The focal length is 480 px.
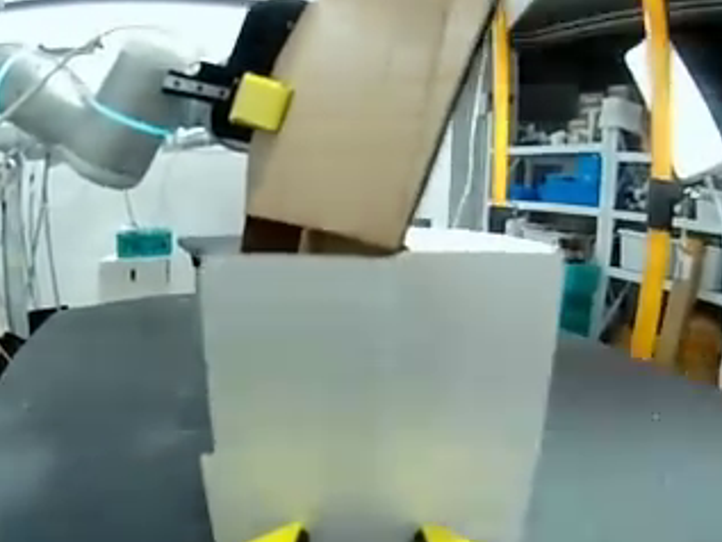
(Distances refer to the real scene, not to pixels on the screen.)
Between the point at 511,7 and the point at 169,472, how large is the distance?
1.246 meters

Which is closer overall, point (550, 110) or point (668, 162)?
point (668, 162)

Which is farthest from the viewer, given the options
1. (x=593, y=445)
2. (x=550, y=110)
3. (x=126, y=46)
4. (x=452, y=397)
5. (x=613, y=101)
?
(x=550, y=110)

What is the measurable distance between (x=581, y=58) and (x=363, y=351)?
3972 mm

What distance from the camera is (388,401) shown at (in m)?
0.095

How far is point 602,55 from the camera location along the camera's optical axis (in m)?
3.055

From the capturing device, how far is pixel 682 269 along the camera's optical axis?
2.032 m

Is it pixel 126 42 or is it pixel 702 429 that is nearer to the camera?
pixel 702 429

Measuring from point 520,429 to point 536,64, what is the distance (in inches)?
167.60

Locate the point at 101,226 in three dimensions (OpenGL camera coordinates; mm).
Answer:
(-1604, 324, -2657)

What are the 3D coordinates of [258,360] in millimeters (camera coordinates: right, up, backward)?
(-22, -19, -99)

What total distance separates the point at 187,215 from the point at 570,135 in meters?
2.630

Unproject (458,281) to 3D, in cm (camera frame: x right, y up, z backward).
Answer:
(1.9, -0.2, -9.2)

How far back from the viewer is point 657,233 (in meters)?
0.629

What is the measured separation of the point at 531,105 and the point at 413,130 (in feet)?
13.566

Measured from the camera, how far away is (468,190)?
3571 mm

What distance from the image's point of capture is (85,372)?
1.258 ft

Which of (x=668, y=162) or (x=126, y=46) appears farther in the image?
(x=668, y=162)

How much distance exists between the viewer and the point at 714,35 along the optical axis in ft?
7.208

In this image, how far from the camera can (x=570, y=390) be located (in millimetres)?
408

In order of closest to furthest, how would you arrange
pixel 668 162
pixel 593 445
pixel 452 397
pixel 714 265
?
pixel 452 397 < pixel 593 445 < pixel 668 162 < pixel 714 265

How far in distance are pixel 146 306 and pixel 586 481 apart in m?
0.627

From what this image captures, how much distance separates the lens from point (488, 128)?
3611mm
